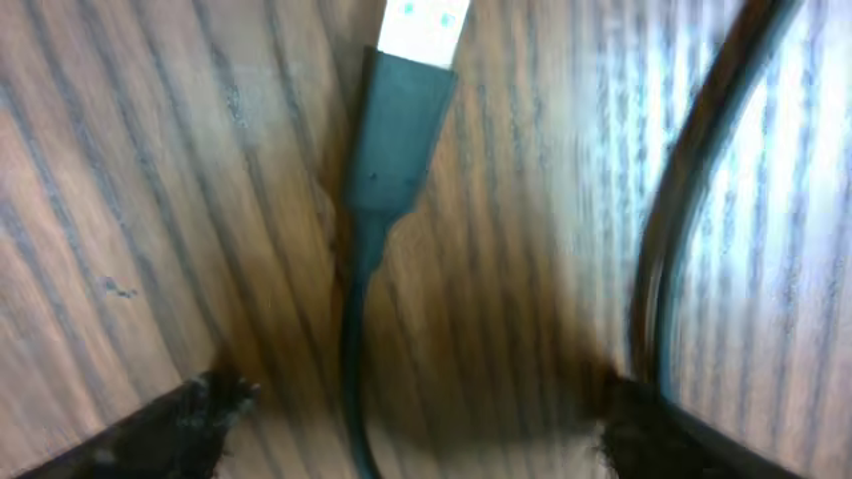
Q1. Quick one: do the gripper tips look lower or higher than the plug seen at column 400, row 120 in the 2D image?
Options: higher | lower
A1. lower

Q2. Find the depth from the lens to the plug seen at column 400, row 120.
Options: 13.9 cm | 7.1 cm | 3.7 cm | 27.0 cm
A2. 7.1 cm

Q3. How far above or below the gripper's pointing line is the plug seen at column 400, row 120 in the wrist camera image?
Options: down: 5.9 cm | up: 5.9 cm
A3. up: 5.9 cm

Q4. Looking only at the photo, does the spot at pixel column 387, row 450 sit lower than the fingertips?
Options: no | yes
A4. yes

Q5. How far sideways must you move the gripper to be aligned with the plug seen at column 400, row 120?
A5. Left: 0.3 cm.

